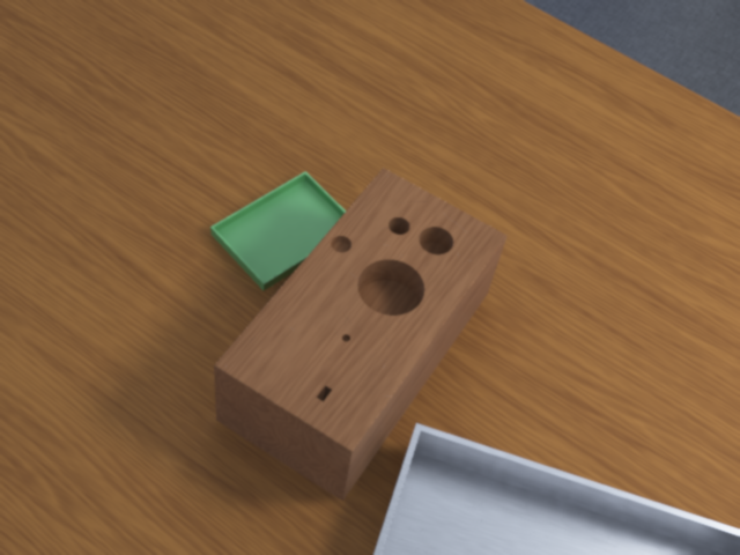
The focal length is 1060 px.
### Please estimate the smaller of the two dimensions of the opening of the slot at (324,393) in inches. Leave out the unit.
0.2

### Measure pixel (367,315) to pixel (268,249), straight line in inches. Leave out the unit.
5.8

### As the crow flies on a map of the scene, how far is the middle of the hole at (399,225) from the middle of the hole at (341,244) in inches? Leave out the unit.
1.8

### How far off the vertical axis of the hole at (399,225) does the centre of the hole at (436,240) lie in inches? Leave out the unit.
1.1

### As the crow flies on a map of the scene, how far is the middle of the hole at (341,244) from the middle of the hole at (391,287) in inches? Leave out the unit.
1.9

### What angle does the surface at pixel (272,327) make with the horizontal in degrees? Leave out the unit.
0

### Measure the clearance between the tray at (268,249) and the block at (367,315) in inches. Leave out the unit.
0.4

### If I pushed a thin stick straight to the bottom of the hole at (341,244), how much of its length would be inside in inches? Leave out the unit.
0.3

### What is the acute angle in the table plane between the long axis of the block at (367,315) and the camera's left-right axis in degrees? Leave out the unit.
58

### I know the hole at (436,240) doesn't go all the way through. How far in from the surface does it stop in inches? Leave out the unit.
0.7

